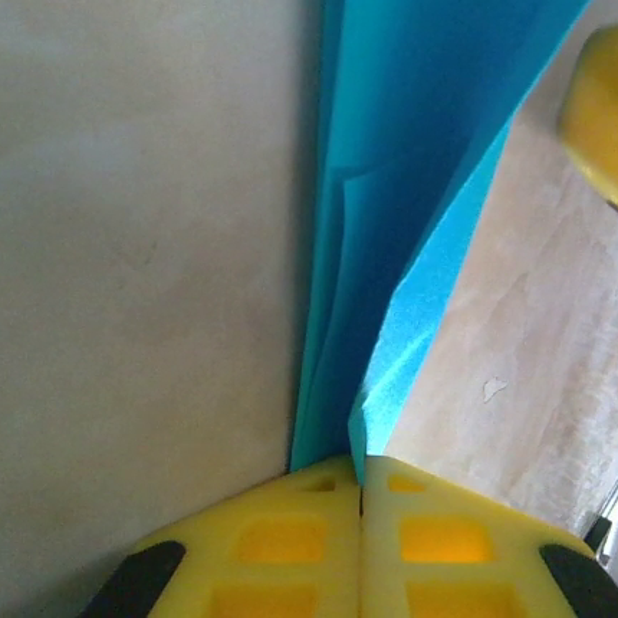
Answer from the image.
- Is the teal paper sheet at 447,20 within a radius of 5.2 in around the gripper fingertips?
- yes
